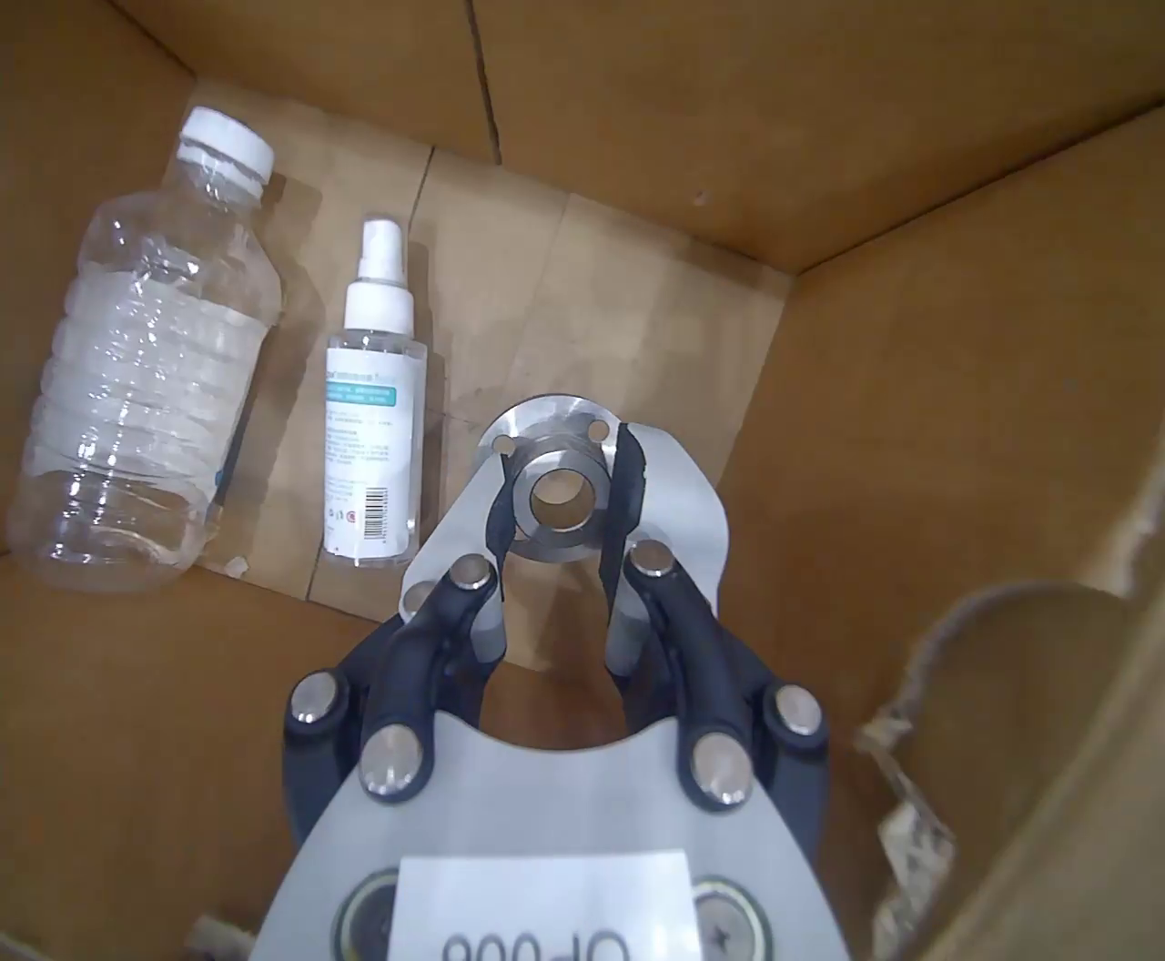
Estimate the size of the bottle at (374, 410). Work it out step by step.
Physical size ≈ 13.4 cm
Opposite edges: (373, 566), (377, 218)
Size in pixels = √((377 − 373)² + (566 − 218)²) = 348 px
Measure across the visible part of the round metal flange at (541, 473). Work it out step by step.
Physical size ≈ 5.0 cm
Opposite edges: (530, 557), (553, 395)
Size in pixels = √((553 − 530)² + (557 − 395)²) = 164 px
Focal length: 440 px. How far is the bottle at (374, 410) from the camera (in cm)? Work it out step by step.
Depth = focal length × physical size ÷ size in pixels = 440 × 13.4 ÷ 348 = 16.9 cm
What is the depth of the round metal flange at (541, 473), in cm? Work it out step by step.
Depth = focal length × physical size ÷ size in pixels = 440 × 5.0 ÷ 164 = 13.4 cm
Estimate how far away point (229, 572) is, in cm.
20.9
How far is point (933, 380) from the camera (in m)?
0.102
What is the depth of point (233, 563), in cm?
20.9
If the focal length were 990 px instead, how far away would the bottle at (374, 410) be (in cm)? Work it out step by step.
Depth = focal length × physical size ÷ size in pixels = 990 × 13.4 ÷ 348 = 38.1 cm
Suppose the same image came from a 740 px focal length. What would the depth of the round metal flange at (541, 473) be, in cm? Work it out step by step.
Depth = focal length × physical size ÷ size in pixels = 740 × 5.0 ÷ 164 = 22.6 cm
